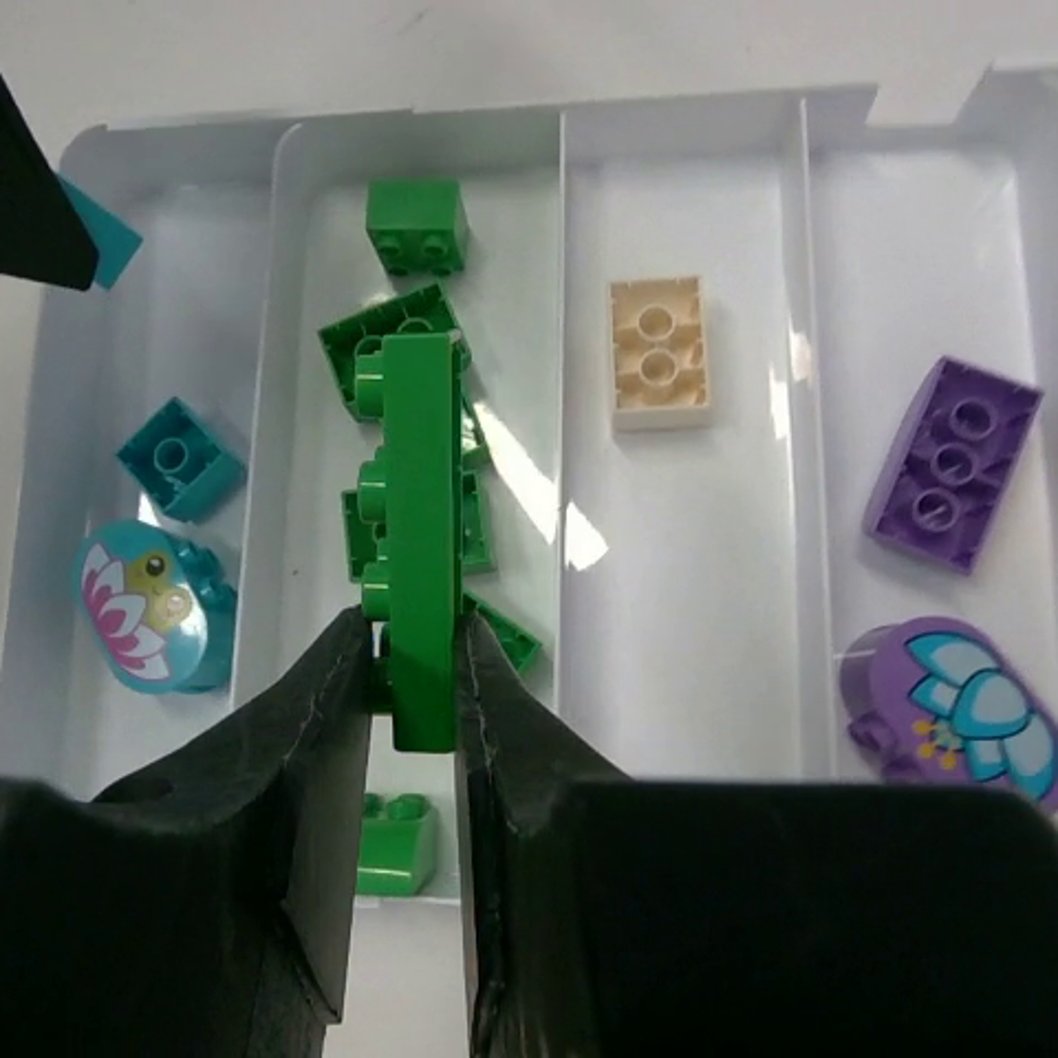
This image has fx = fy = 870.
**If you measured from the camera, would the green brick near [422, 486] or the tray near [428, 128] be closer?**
the green brick

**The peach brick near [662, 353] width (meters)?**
0.031 m

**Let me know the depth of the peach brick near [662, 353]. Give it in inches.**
11.3 in

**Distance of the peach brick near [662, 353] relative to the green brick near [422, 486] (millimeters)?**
186 mm

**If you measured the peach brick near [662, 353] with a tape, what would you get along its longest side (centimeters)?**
5.1 cm

